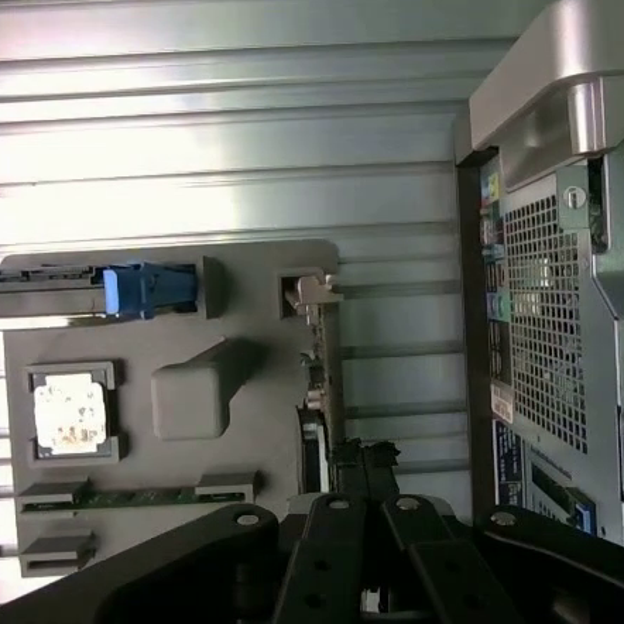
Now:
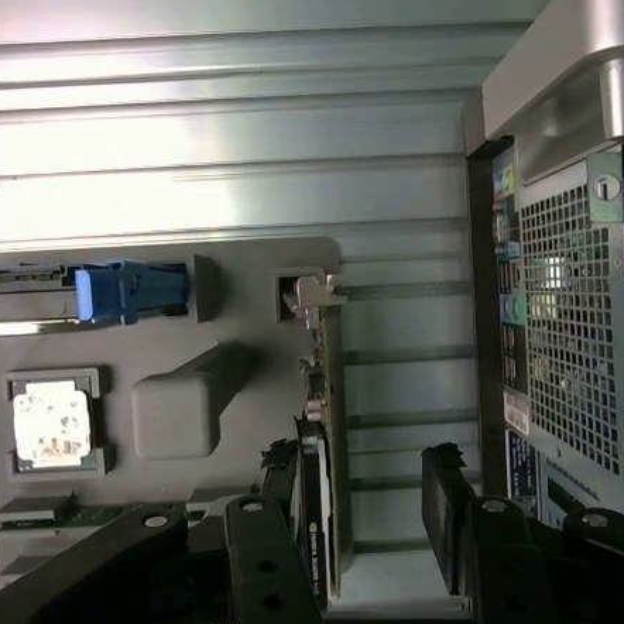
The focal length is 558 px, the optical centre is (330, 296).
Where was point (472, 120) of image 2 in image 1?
[461, 131]
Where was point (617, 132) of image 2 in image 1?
[582, 148]
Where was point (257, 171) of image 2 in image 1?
[262, 177]
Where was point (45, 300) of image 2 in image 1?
[76, 296]
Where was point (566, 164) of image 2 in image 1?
[543, 174]
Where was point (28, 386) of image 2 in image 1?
[48, 378]
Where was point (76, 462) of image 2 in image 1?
[93, 449]
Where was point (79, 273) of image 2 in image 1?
[107, 272]
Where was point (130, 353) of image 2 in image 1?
[142, 348]
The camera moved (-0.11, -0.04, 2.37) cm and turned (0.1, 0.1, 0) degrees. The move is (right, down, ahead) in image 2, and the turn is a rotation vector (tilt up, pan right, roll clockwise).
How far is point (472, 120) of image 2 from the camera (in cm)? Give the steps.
In image 1: (461, 131)
Lens distortion: small
With the camera's turn undone = (461, 131) rotated by (-0.1, -0.1, 0) degrees = (460, 132)
Parallax in x = 460 - 472 = -12 px
Pixels from centre = 460 - 330 = 130 px
Depth = (focal length × move right - pixels from centre × move ahead) / parallax = (558 × (-0.11) - 130 × 2.37) / (-12) = (-61.38 - 308.1) / (-12) = -369.48 / (-12) = 30.8 cm
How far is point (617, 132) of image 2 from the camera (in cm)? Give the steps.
In image 1: (582, 148)
Lens distortion: small
With the camera's turn undone = (582, 148) rotated by (-0.1, -0.1, 0) degrees = (581, 149)
Parallax in x = 581 - 617 = -36 px
Pixels from centre = 581 - 330 = 251 px
Depth = (focal length × move right - pixels from centre × move ahead) / parallax = (558 × (-0.11) - 251 × 2.37) / (-36) = (-61.38 - 594.87) / (-36) = -656.25 / (-36) = 18.2 cm
